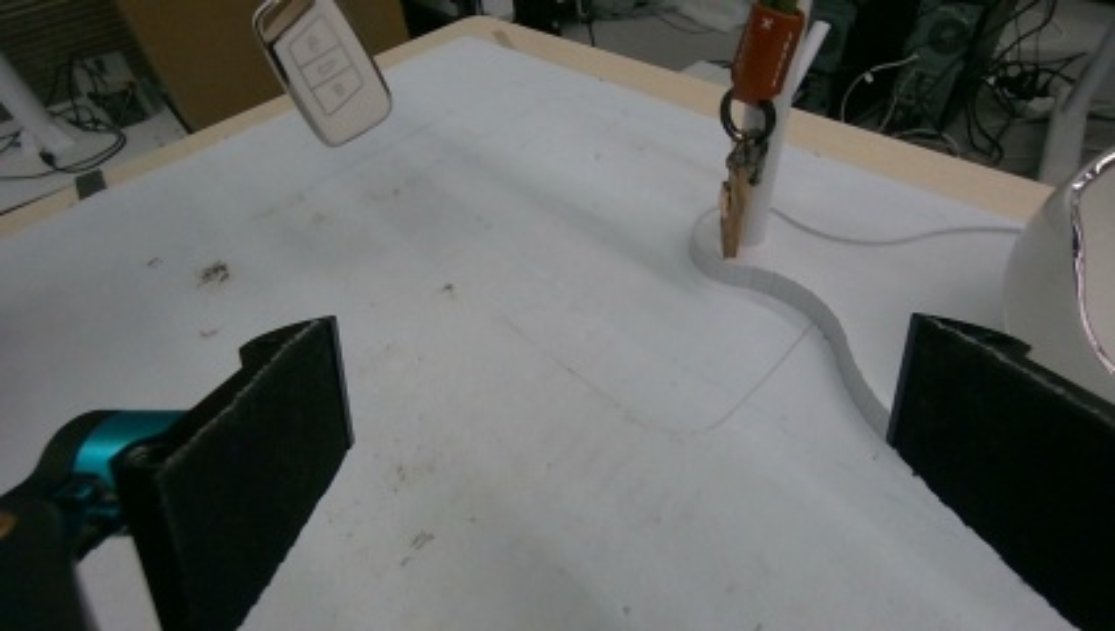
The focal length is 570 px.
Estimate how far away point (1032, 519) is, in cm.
6.8
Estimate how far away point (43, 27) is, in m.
1.82
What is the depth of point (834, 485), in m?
0.23
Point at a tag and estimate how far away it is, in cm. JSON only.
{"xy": [769, 43], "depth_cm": 21.8}
